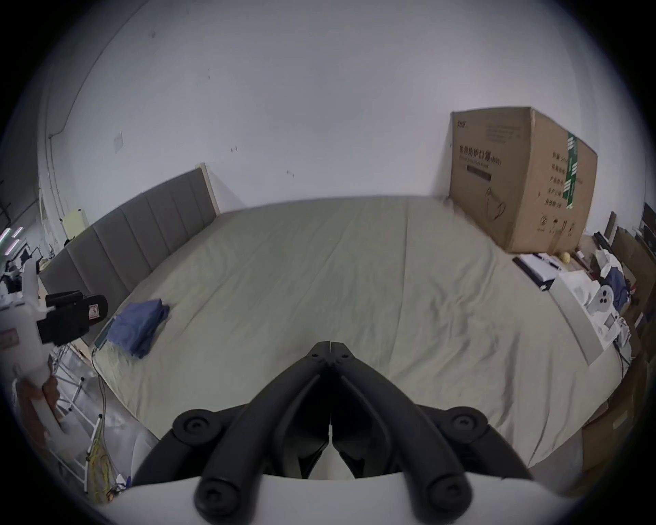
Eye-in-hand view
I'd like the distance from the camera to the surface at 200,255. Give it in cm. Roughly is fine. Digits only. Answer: 72
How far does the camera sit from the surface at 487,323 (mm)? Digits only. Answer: 309
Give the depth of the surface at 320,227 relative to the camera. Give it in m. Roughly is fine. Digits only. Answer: 0.75
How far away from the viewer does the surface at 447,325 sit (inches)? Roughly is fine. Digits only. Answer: 13
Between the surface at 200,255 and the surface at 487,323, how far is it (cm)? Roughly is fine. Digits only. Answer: 99
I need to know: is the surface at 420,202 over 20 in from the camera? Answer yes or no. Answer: Yes.
